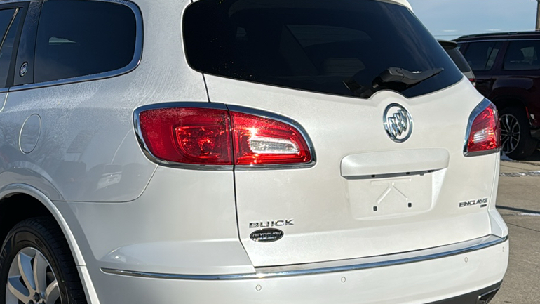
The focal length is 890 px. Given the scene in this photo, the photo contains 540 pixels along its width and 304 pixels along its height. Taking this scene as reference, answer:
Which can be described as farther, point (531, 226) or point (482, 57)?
point (482, 57)

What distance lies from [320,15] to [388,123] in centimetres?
52

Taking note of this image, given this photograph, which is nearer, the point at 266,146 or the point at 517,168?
the point at 266,146

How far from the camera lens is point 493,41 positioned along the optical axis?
14701 mm

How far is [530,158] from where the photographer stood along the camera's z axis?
14.6 metres

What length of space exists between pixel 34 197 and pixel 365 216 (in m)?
1.28

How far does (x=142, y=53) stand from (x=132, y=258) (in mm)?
775

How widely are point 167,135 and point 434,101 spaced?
3.70 ft

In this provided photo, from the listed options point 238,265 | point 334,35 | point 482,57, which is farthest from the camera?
point 482,57

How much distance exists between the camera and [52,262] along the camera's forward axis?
10.9 ft

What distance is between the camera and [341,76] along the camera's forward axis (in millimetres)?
3341

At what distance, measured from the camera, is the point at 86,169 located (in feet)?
10.4

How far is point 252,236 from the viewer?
300 cm

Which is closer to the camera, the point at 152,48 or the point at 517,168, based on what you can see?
the point at 152,48

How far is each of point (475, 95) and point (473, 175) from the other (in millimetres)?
347

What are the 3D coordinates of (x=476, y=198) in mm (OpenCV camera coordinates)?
(827, 190, 3708)

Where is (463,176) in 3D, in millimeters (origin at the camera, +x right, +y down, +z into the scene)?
(759, 100, 3623)

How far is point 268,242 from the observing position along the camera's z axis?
3.02 m

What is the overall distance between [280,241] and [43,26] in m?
1.60

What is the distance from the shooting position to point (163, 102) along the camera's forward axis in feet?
10.0

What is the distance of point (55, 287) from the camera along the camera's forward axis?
3398 millimetres

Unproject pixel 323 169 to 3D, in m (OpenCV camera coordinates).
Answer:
(0.18, 0.06, 3.13)

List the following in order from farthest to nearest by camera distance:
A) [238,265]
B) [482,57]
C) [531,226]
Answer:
[482,57] > [531,226] > [238,265]
